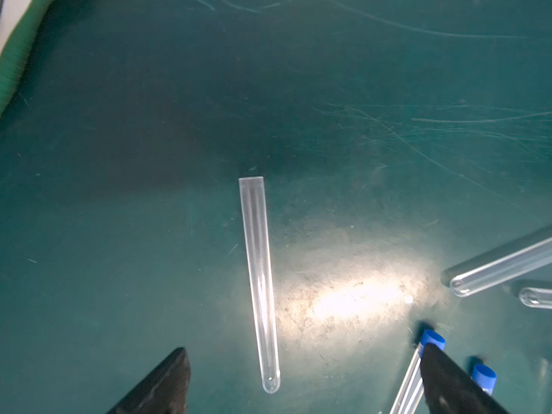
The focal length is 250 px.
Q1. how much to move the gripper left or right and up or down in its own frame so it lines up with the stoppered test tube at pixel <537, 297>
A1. 18.9 cm right; 7.3 cm down.

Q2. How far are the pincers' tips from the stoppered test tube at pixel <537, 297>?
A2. 22.1 cm.

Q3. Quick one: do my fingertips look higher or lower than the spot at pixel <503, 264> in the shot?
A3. Lower.

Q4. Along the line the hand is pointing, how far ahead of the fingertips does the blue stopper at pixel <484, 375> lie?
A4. 5.9 cm.

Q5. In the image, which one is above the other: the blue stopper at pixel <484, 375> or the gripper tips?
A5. The gripper tips.

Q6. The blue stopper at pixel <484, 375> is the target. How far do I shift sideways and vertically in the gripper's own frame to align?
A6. 14.3 cm right; 12.1 cm down.

